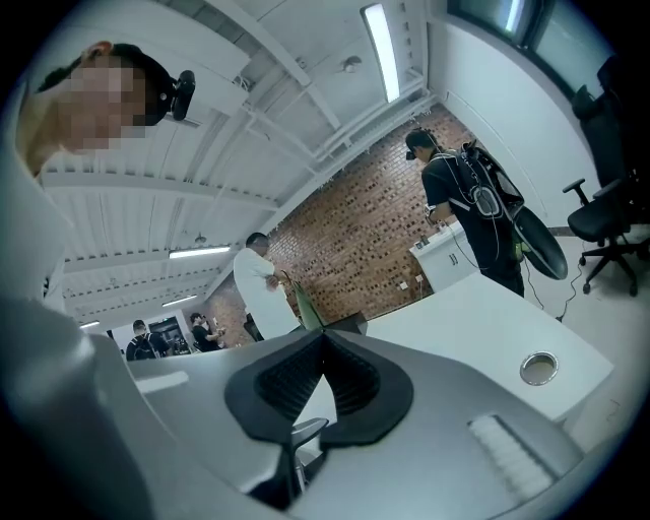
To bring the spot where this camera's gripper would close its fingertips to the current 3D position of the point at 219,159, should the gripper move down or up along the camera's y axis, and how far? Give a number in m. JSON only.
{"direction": "up", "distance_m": 1.207}

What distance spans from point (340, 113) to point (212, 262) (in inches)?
172.89

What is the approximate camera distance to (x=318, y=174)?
223.2 cm

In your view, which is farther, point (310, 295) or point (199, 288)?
point (199, 288)

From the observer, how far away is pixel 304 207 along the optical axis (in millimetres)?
2582

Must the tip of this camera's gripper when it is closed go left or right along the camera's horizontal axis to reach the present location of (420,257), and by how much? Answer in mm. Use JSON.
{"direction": "right", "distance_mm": 1056}

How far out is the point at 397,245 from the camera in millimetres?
2027

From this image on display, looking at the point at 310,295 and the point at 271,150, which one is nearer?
the point at 271,150

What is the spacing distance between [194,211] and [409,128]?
3.451 m

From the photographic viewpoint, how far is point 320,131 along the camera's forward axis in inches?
71.59

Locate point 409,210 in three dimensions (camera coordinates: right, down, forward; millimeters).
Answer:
(1116, -610, 1899)

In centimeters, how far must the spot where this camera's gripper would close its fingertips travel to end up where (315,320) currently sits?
235.7

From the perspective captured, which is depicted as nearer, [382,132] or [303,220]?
[382,132]

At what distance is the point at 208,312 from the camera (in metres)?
4.798

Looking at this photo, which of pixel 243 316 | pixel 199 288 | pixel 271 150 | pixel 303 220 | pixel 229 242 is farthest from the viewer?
pixel 199 288

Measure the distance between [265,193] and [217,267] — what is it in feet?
10.090

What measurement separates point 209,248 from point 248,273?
6.562 feet

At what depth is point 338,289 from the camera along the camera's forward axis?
247.8 cm

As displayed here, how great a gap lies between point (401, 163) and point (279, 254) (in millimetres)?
2593

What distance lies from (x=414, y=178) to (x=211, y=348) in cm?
420.8

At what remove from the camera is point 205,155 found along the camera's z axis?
1.266 meters

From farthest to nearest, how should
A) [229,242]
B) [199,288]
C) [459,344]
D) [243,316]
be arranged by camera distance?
[199,288], [243,316], [229,242], [459,344]

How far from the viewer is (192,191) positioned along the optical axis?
143.5 centimetres

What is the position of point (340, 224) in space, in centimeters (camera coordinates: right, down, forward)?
(20.4, -47.5, 234.2)

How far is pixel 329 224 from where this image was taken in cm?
241.9

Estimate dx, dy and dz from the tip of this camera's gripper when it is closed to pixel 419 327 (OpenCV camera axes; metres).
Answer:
(0.298, 0.174, 0.309)

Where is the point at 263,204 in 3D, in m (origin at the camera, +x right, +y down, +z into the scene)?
(-1.122, -0.894, 2.505)
